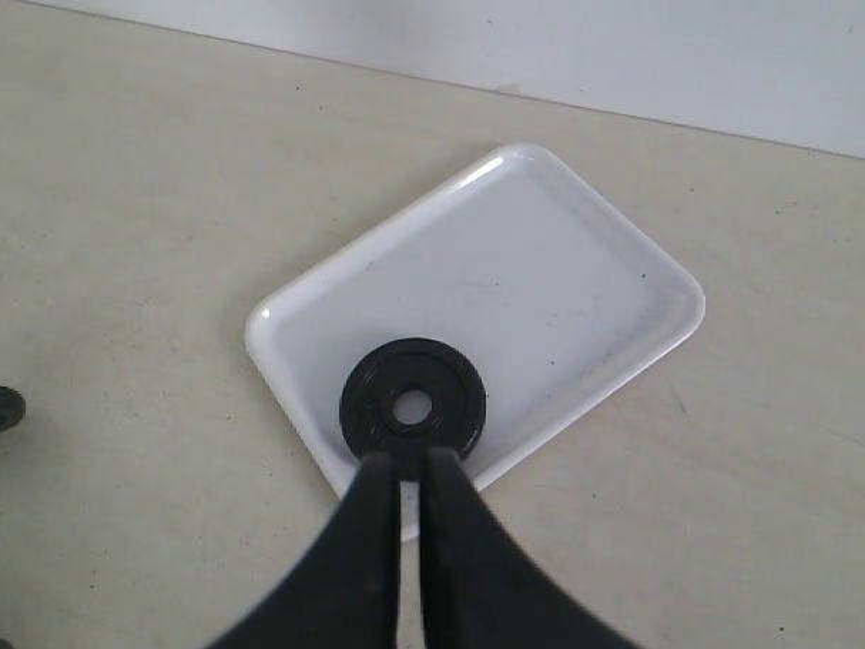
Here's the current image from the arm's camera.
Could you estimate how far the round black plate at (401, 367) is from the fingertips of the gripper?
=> about 343 mm
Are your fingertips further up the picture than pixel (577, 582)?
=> yes
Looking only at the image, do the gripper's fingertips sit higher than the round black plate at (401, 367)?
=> no
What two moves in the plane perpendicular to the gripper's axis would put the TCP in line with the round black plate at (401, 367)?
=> 1 mm to the right, then 124 mm down
